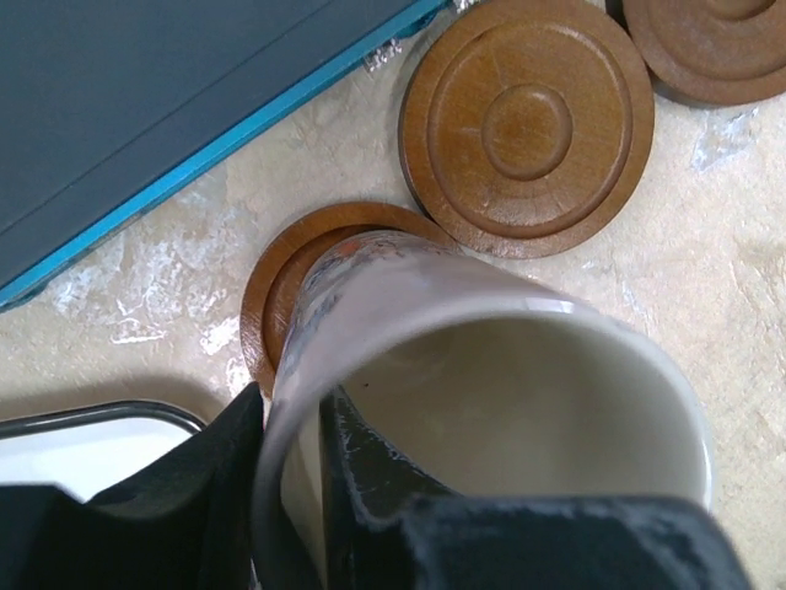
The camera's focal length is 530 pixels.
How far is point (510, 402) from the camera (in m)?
0.156
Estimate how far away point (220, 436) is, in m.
0.100
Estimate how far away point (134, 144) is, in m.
0.183
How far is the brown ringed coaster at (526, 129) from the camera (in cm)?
23.0
